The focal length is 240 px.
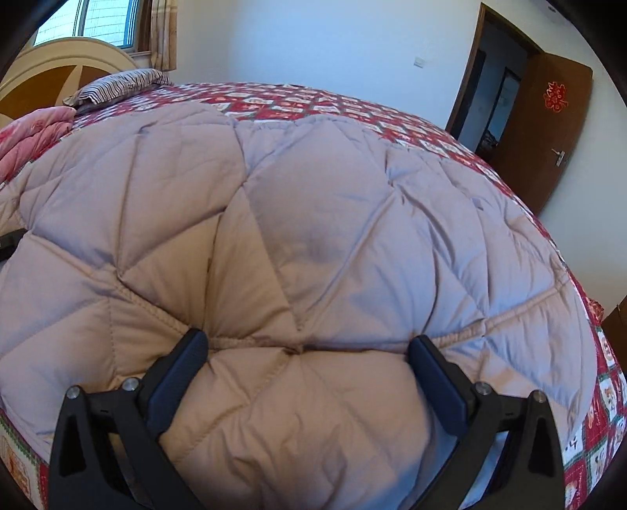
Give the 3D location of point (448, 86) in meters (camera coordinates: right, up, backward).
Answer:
(1.163, 1.488, -1.268)

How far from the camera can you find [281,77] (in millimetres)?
1354

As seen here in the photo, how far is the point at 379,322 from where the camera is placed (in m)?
0.100

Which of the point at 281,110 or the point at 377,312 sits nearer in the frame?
the point at 377,312

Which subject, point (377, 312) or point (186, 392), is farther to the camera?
point (377, 312)

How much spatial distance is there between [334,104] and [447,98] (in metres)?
1.592

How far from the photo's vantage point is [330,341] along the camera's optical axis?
0.096 metres

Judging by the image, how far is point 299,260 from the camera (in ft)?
0.360

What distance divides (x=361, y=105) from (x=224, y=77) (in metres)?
1.325

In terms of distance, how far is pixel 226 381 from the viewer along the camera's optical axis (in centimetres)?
8.3

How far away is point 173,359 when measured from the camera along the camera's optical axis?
0.077 metres

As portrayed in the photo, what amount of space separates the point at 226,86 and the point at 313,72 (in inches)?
39.82

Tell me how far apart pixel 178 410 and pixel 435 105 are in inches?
87.86

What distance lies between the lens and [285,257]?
111 millimetres

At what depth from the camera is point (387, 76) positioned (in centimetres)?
130.9

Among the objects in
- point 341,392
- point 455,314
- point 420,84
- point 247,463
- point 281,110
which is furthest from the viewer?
point 420,84

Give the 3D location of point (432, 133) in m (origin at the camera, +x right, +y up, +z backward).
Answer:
(0.398, 0.429, -0.596)

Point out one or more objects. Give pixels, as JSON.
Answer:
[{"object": "large quilted coat", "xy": [306, 243]}, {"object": "striped pillow", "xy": [122, 85]}, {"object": "wooden headboard", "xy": [51, 74]}, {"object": "brown door", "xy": [548, 130]}]
